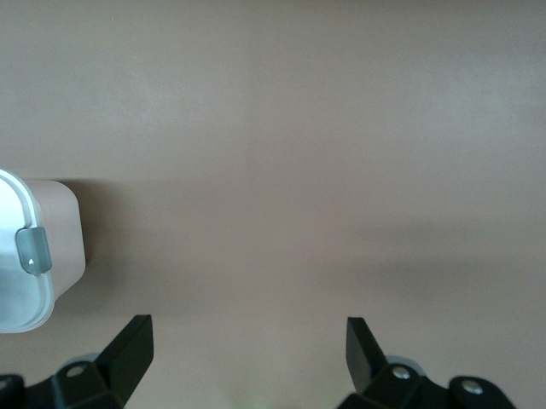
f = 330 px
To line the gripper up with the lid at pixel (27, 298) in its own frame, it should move 328 millimeters to the left and 101 millimeters down.
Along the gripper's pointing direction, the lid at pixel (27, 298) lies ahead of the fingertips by 281 millimeters.
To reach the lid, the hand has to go left.
